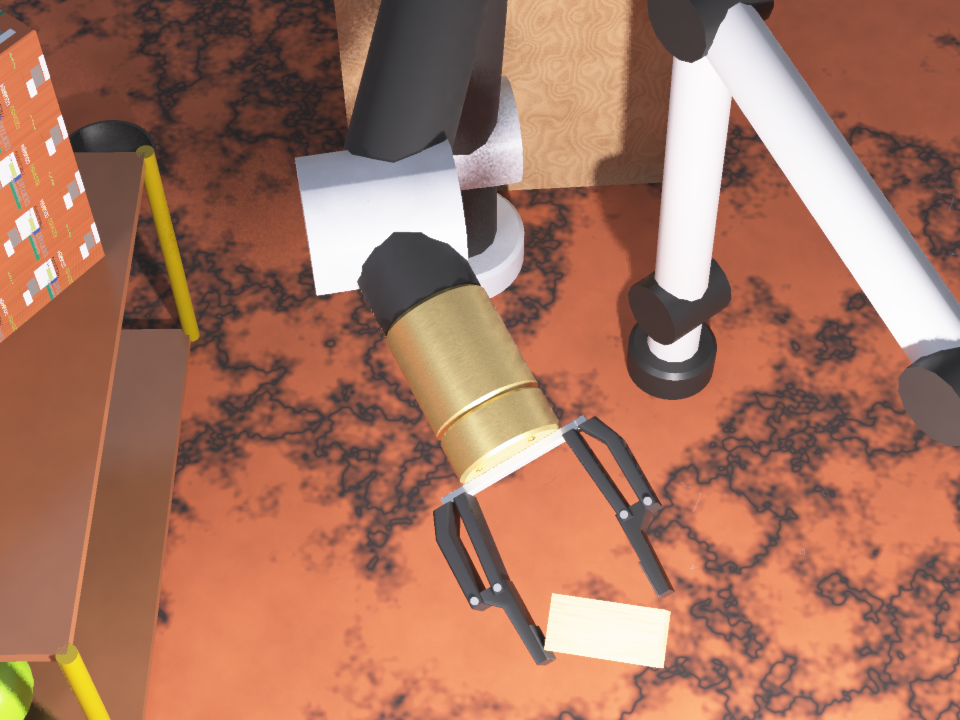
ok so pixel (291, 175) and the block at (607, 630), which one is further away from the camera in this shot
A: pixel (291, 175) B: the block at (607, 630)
A
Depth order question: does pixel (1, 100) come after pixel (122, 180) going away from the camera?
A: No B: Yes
A
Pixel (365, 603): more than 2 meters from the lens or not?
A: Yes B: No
B
